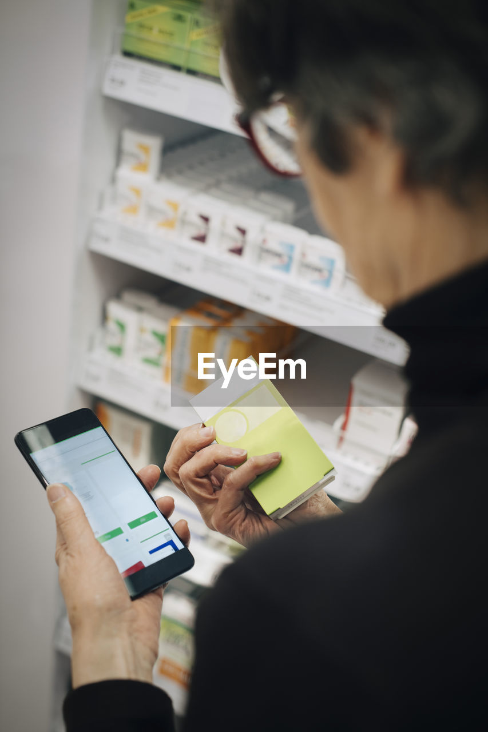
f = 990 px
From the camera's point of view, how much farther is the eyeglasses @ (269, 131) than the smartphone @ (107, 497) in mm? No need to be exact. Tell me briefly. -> About 135 millimeters further away.
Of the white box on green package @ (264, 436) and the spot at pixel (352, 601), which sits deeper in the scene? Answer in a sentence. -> The white box on green package @ (264, 436) is farther.
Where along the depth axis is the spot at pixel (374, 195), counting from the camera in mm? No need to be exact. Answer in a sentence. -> The spot at pixel (374, 195) sits about 445 millimeters away.
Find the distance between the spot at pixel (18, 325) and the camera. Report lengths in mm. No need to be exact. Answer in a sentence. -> I'd estimate 900 millimeters.
